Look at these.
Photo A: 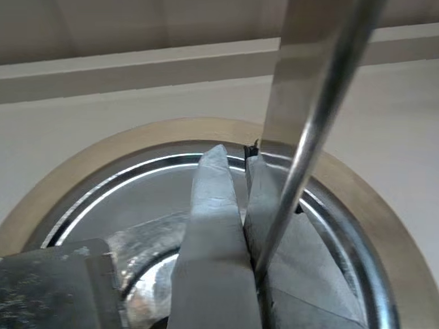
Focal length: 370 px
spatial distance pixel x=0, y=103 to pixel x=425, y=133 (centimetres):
36.0
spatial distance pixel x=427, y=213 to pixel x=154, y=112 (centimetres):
22.8
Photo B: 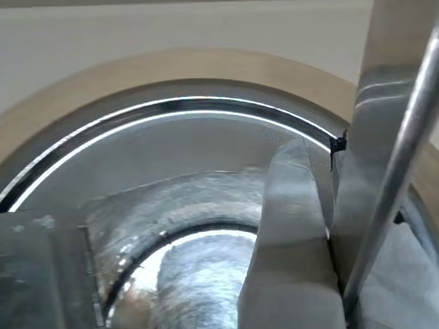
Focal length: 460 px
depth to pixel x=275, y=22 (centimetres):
29.5
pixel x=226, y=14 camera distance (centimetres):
29.7
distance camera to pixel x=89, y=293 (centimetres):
17.5
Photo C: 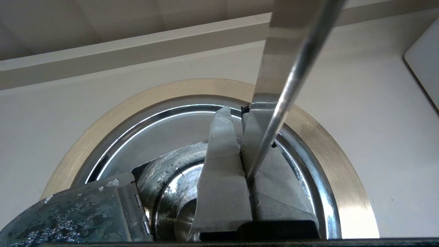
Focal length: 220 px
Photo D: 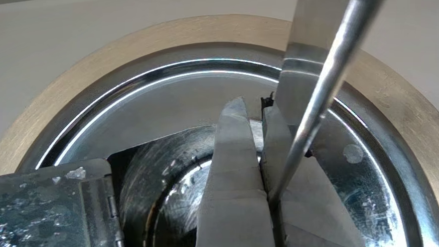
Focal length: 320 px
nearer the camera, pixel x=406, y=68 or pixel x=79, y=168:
pixel x=79, y=168
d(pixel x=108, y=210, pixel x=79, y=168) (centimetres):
2.4
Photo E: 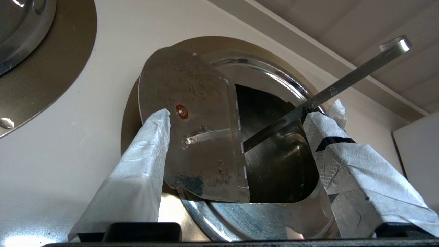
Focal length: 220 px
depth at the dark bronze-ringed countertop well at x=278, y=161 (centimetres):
25.6
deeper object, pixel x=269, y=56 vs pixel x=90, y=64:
pixel x=269, y=56
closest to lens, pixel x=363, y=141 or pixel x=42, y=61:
pixel x=42, y=61
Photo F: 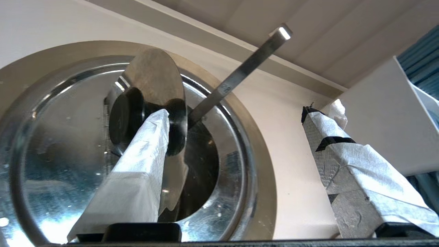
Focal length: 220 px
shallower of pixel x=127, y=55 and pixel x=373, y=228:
pixel x=373, y=228
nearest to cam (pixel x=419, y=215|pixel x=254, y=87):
pixel x=419, y=215
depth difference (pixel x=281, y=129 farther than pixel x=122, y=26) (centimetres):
6.8
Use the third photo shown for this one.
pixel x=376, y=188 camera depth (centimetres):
22.4
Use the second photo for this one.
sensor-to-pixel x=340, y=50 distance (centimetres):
28.9
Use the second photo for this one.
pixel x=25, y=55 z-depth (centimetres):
29.1
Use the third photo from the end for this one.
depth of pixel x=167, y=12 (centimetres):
24.8
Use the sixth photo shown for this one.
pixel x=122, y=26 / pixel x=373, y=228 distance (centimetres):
32.7
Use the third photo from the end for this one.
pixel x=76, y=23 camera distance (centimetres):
25.7
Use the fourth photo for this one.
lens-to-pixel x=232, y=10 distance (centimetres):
23.9
